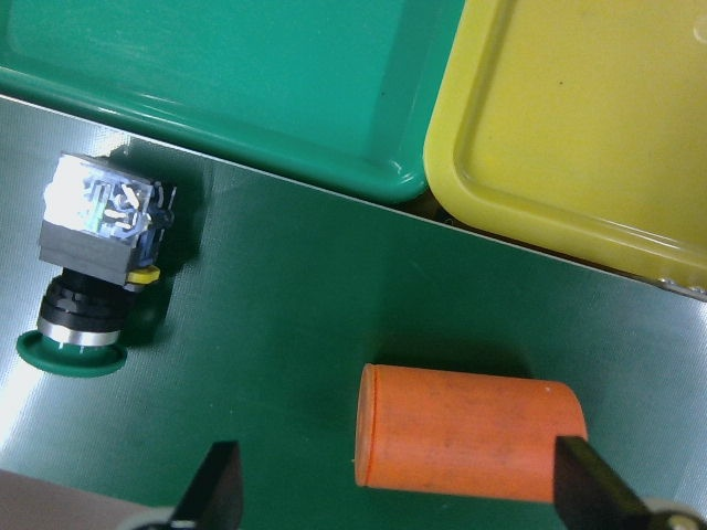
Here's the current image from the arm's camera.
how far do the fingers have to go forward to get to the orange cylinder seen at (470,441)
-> 18 millimeters
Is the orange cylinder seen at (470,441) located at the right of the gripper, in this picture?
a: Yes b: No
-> a: Yes
